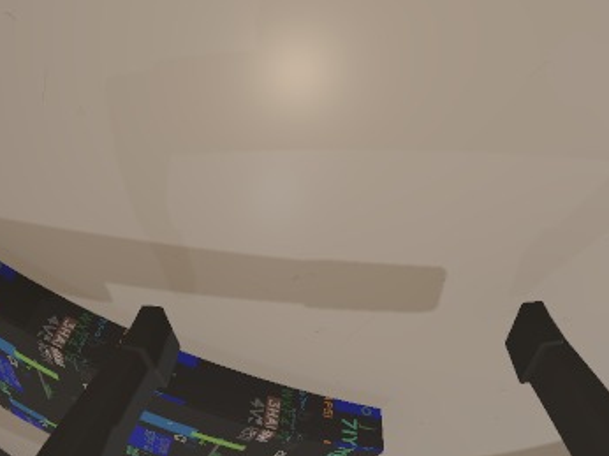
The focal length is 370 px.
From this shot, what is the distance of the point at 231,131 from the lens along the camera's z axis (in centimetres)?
8.9

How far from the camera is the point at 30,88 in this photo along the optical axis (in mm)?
85

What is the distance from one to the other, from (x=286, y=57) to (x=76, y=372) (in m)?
0.142

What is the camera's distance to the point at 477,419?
0.553ft

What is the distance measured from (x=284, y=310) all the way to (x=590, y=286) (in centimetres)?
11.5

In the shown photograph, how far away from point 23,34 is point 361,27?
0.094 meters

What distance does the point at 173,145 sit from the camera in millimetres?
93

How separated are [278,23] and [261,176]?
0.039m

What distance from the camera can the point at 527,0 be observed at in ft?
0.205

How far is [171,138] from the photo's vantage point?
91 mm

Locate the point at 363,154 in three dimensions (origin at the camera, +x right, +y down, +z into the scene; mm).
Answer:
(14, -18, 90)

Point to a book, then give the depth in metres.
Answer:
(182,421), 0.138 metres

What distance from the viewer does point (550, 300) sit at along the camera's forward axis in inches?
4.49

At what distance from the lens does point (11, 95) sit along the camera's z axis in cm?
8.6

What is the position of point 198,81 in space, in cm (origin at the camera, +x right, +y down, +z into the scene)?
(-2.6, -3.5, 8.2)

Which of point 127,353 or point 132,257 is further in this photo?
point 132,257
